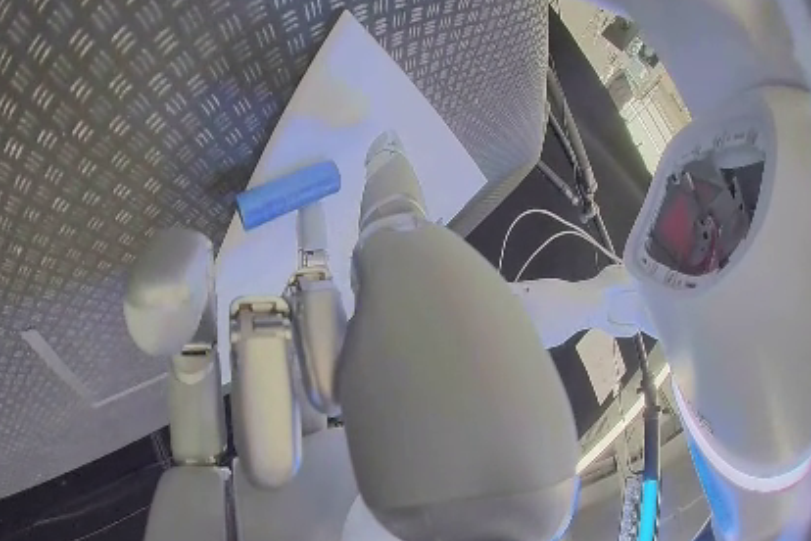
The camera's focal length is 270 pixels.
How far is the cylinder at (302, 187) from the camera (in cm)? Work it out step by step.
Physical span ≈ 5.2 cm
Endpoints: (240, 213), (338, 173)
Span in the image = √((338 - 240)² + (213 - 173)²) = 106 px
Distance = focal length × physical span / span in the image = 270 × 5.2 / 106 = 13.2 cm
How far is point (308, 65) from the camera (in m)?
0.10
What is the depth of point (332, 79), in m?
0.10
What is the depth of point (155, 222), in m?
0.10
